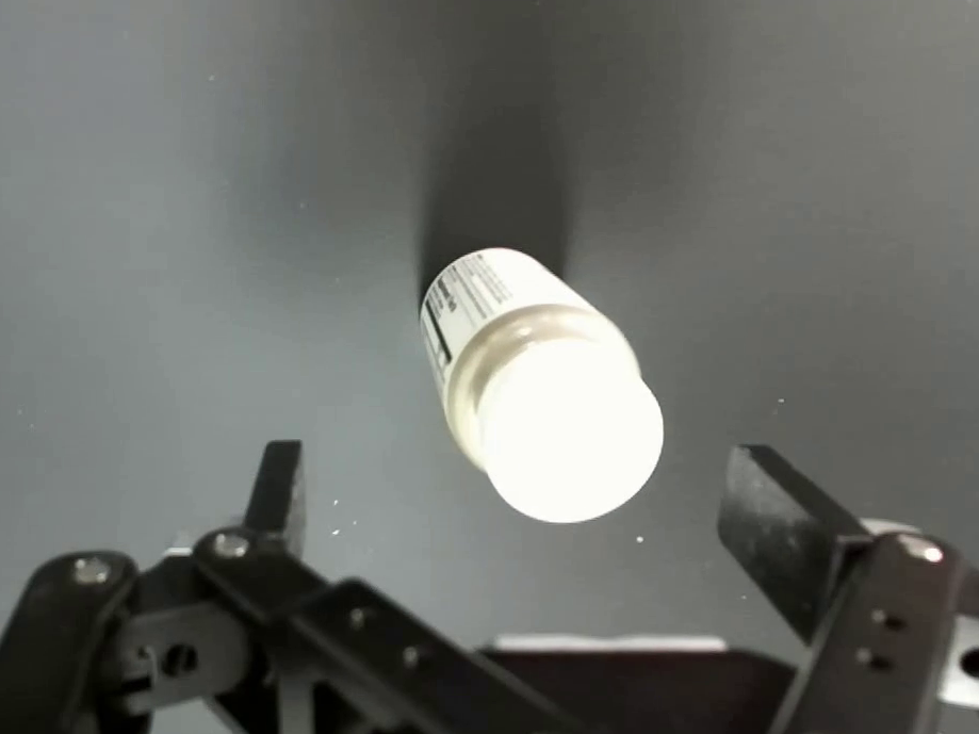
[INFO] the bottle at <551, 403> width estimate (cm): 4.8
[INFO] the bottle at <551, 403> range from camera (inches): 7.0
